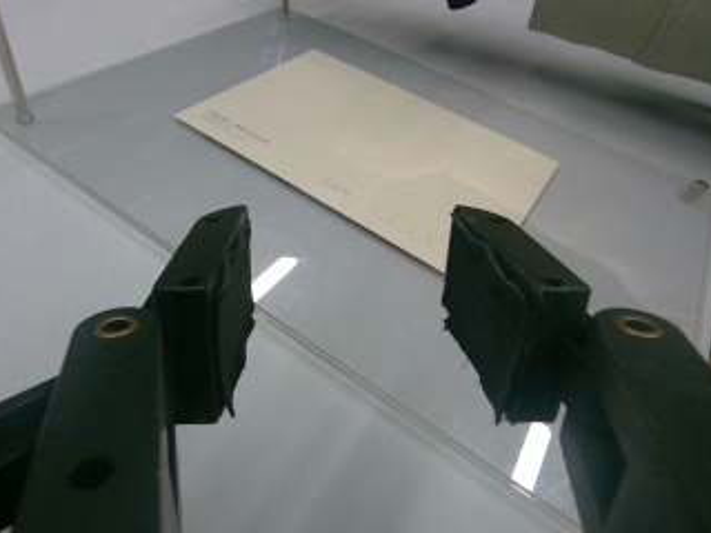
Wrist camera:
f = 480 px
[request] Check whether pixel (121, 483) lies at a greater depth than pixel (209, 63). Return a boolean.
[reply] false
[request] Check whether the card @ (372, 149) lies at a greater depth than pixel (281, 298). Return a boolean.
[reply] true
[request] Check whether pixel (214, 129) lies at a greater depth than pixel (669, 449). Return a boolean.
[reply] true
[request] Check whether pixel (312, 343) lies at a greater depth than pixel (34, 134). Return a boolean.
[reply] false
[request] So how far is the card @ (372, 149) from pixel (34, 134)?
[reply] ~176 mm
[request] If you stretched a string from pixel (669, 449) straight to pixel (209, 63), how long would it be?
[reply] ~324 mm
